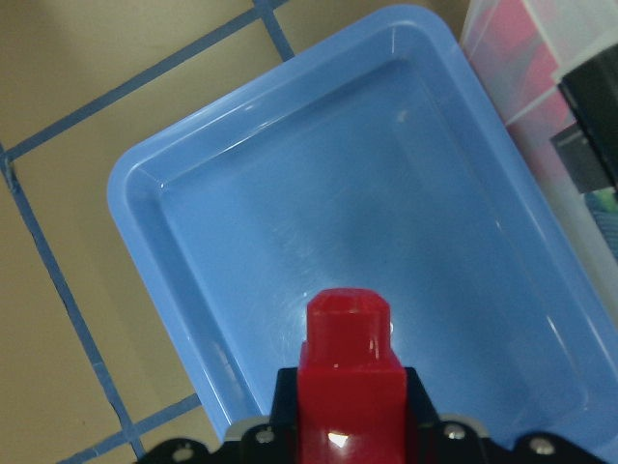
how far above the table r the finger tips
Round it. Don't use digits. six inches
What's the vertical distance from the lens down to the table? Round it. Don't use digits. thirteen inches
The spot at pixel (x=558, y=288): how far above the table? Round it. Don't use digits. one inch
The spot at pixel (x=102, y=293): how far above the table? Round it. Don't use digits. zero inches
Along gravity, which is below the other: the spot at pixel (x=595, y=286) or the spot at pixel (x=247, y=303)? the spot at pixel (x=247, y=303)
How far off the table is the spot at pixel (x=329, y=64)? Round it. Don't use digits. one inch
